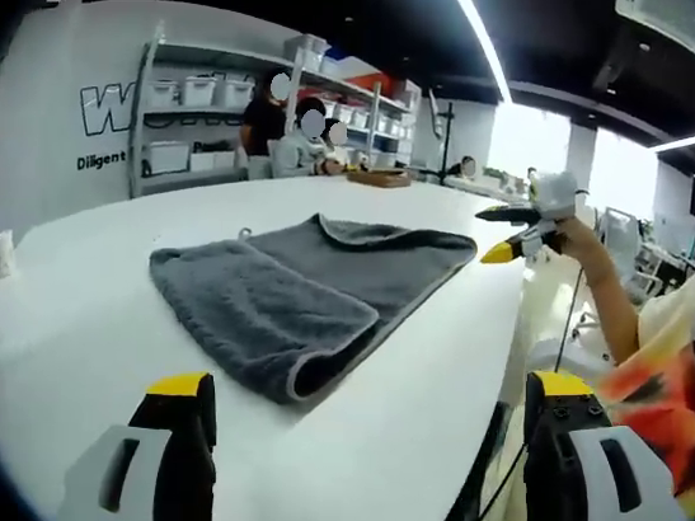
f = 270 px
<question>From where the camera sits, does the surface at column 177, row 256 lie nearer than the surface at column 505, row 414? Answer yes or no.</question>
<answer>no</answer>
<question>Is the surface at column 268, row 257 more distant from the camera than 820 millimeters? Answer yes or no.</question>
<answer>no</answer>
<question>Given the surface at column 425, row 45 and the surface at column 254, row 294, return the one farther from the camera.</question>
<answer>The surface at column 425, row 45 is deeper.</answer>
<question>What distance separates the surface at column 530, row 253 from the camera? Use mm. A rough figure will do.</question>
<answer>329 millimeters.</answer>
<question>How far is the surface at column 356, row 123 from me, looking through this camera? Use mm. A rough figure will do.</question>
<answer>Close to 3331 millimeters.</answer>
